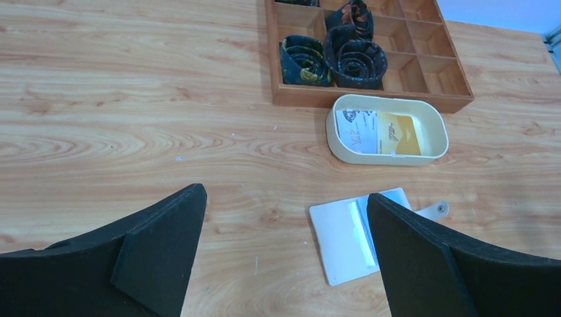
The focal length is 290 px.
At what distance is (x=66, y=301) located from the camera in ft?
0.199

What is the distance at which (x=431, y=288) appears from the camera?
84 millimetres

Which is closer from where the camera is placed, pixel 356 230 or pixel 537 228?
pixel 356 230

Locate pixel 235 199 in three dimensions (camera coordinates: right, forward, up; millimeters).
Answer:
(-68, 383, -51)

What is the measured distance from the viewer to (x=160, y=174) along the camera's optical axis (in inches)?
14.72

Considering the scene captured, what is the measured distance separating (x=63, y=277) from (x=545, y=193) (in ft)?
2.226

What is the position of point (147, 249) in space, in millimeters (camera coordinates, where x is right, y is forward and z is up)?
(-46, 95, -30)

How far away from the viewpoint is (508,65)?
0.623m

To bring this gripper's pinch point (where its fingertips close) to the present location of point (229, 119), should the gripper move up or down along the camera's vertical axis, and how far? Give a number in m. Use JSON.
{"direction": "up", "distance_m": 0.081}

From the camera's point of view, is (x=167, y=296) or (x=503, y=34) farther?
(x=503, y=34)

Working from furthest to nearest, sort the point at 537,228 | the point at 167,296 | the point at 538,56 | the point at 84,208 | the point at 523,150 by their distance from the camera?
the point at 538,56 > the point at 523,150 > the point at 537,228 > the point at 84,208 > the point at 167,296

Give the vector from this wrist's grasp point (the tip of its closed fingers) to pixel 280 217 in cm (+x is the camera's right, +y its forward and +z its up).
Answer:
(-0.7, 23.7, -5.7)

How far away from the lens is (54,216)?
1.080 feet

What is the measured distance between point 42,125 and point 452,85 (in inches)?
25.43

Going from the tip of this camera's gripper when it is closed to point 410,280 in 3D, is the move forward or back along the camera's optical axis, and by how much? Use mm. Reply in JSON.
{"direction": "back", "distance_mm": 52}

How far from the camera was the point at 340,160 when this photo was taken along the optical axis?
44.0cm

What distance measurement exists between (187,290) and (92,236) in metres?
0.283

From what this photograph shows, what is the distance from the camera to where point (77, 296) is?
0.208 feet

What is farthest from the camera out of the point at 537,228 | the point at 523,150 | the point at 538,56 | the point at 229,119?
the point at 538,56

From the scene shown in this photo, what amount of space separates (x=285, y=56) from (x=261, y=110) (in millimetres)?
88

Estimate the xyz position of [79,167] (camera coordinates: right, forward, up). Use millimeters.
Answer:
(-260, 356, -8)

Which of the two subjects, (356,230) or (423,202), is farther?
(423,202)

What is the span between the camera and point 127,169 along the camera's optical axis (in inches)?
14.46

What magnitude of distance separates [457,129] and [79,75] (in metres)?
0.621

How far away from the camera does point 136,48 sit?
43.8 centimetres

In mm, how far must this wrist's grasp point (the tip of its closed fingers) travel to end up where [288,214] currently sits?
247

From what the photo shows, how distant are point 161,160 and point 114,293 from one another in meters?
0.329
